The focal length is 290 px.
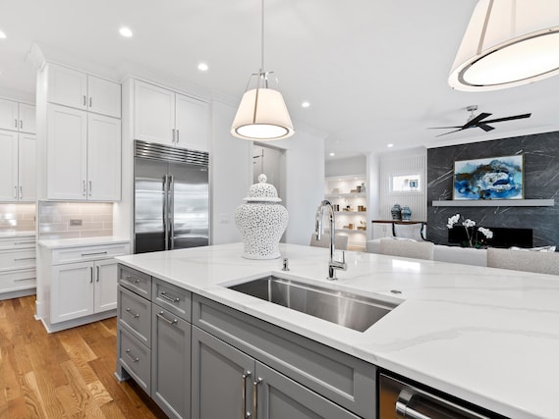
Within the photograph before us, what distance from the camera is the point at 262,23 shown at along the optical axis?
2371 mm

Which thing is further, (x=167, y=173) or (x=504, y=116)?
(x=504, y=116)

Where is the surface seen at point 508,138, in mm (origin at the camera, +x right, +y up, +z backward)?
(4781, 1482, -6295)

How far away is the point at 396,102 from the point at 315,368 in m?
4.31

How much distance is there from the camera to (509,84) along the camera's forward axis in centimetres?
128

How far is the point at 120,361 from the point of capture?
1.95 metres

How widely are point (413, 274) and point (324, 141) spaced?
5.08m

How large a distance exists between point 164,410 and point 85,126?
2897 mm

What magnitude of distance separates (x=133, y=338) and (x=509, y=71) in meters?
2.38

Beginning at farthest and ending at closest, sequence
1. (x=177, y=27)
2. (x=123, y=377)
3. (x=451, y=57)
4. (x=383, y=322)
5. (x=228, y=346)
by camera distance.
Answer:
(x=451, y=57) → (x=177, y=27) → (x=123, y=377) → (x=228, y=346) → (x=383, y=322)

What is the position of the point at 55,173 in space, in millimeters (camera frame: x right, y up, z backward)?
(-2277, 369, -2828)

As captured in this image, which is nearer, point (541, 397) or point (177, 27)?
point (541, 397)

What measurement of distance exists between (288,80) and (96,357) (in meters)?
3.46

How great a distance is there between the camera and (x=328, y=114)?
482cm

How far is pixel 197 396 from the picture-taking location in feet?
4.26

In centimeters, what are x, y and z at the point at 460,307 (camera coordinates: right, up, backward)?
(64, -35, -106)

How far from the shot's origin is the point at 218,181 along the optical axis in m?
3.96

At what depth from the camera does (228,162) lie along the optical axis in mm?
4098

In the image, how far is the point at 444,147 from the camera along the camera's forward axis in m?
6.98

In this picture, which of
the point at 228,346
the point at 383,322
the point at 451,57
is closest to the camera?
the point at 383,322

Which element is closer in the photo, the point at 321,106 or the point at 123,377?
the point at 123,377

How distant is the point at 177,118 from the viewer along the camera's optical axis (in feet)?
11.6

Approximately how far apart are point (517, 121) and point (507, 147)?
1.12m
